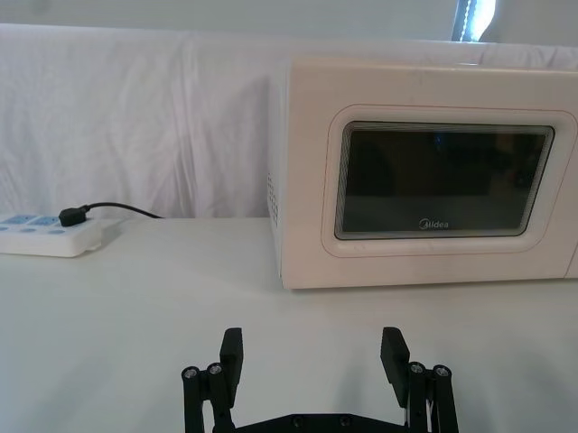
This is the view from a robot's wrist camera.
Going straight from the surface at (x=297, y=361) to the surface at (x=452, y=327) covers 17 cm.
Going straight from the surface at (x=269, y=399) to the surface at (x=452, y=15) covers 94 cm.
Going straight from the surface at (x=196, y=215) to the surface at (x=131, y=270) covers 26 cm.
